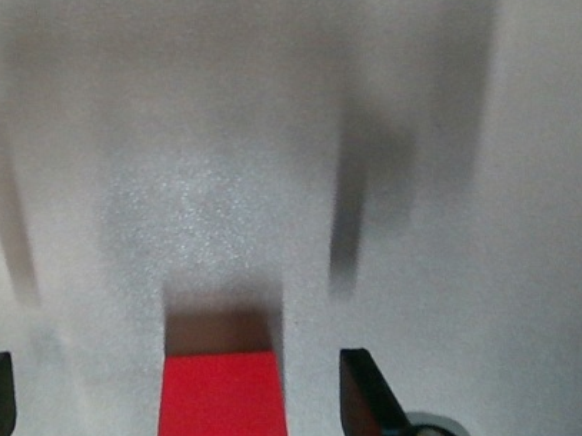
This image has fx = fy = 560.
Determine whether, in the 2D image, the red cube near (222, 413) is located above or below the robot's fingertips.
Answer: below
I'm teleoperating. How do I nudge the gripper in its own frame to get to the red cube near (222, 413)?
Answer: right: 1.3 cm; down: 0.9 cm; back: 1.4 cm
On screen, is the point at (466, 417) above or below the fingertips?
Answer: below
